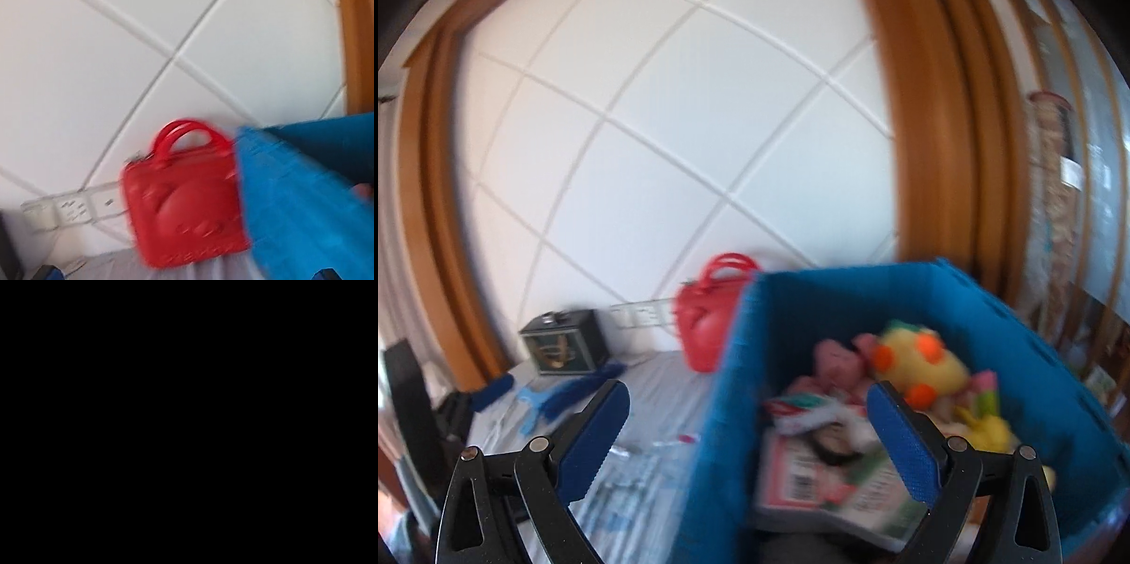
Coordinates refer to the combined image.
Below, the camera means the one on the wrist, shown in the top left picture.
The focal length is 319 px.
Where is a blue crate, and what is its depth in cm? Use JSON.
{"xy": [315, 244], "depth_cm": 28.8}
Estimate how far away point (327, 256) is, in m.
0.27
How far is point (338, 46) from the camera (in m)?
0.74
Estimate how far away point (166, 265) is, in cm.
65.2
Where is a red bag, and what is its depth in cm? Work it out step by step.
Location: (186, 213)
Opposite edges: (170, 122), (192, 263)
Apparent size = √((192 - 170)² + (263 - 122)²) = 143 px
Real size ≈ 29.5 cm
Depth = focal length × real size / apparent size = 319 × 29.5 / 143 = 65.8 cm
